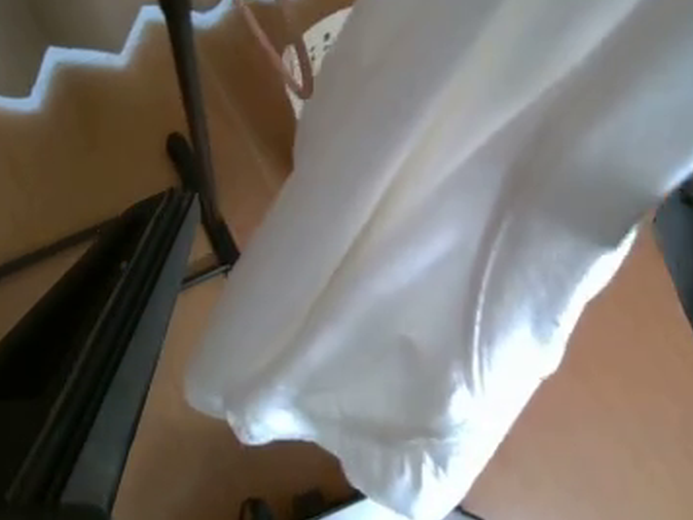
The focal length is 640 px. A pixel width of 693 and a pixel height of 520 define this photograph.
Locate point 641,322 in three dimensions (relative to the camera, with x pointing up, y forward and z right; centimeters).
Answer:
(-13.2, 133.5, 63.1)

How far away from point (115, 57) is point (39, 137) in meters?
0.223

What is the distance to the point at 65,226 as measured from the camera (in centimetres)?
121.9

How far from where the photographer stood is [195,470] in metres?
1.153

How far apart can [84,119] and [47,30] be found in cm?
17.8

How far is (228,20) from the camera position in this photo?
135.9 cm

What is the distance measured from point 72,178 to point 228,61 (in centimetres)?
39.2

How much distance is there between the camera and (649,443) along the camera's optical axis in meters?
1.272

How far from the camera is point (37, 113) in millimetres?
1264

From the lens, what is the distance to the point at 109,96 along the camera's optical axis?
1293 mm

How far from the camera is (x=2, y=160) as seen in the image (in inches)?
48.49

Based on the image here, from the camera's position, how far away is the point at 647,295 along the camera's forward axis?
1351 mm

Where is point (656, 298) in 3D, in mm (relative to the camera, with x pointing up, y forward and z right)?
(-84, 1352, 674)

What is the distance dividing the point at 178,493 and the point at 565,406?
75.0cm

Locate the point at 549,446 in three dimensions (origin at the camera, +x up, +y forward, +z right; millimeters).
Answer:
(-366, 1247, 401)

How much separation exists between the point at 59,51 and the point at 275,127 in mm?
436

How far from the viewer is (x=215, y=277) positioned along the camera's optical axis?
1.217 meters

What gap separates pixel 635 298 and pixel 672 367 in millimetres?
159
